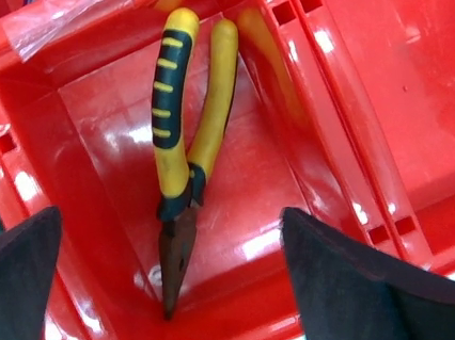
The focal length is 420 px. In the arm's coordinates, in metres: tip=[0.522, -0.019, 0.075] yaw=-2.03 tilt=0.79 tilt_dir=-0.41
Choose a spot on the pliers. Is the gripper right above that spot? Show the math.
Pliers: at (183, 175)
Where the gripper would land: (174, 198)
Error right in the image ≈ 0.004 m
Error up in the image ≈ 0.011 m
Image right, in the arm's axes = (cos(yaw), sin(yaw)) = (cos(-2.03), sin(-2.03)) = (-0.443, -0.896)
Image up, in the arm's axes = (-sin(yaw), cos(yaw)) = (0.896, -0.443)
Move = error right × image right + error up × image up = 0.004 × (-0.443, -0.896) + 0.011 × (0.896, -0.443) = (0.008, -0.008) m
New position = tip + move = (0.522, -0.019) + (0.008, -0.008) = (0.530, -0.027) m
Distance to move = √(0.008² + (-0.008)²) = 0.011 m
Lined up (within 0.02 m)? 0.011 < 0.02, so yes
